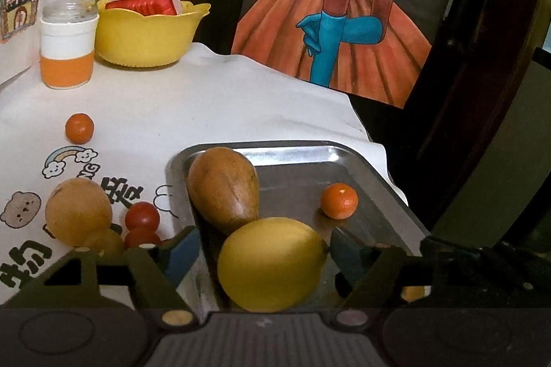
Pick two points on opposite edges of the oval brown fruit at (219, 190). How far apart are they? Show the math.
True span: about 5.1 cm
Edge pixels: (194, 206), (255, 170)
Span in the image = sqrt((255 - 194)^2 + (206 - 170)^2) = 71 px
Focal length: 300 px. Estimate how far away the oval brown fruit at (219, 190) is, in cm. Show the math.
Depth = focal length * true span / span in the image = 300 * 5.1 / 71 = 21.5 cm
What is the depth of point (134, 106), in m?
0.33
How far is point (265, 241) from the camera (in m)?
0.14
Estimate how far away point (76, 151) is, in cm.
24.0
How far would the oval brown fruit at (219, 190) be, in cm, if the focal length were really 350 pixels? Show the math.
Depth = focal length * true span / span in the image = 350 * 5.1 / 71 = 25.1 cm
